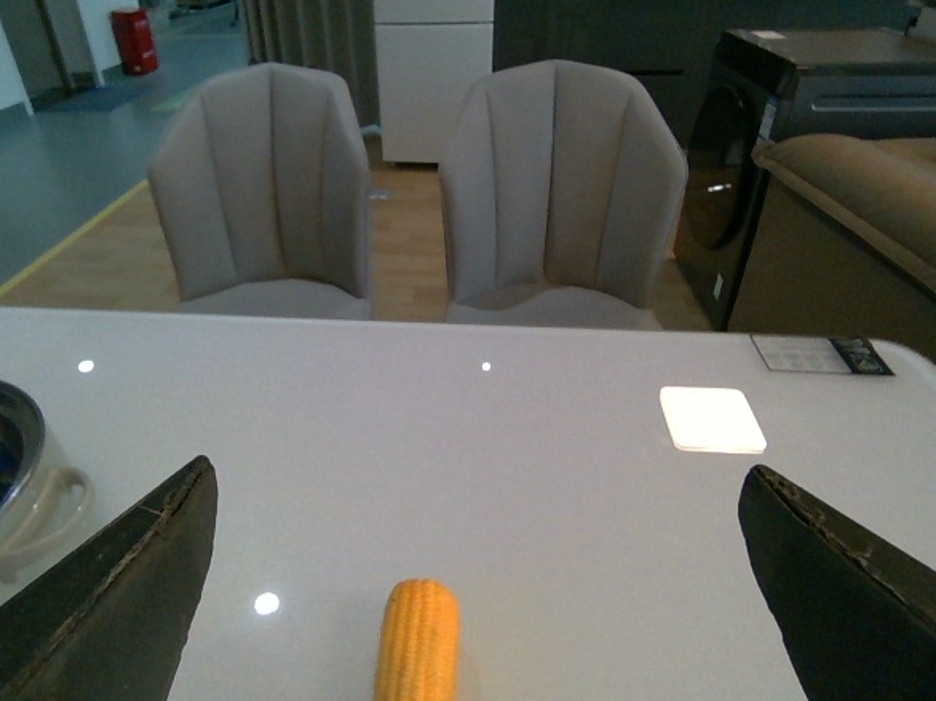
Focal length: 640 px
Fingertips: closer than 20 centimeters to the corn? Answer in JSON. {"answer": false}
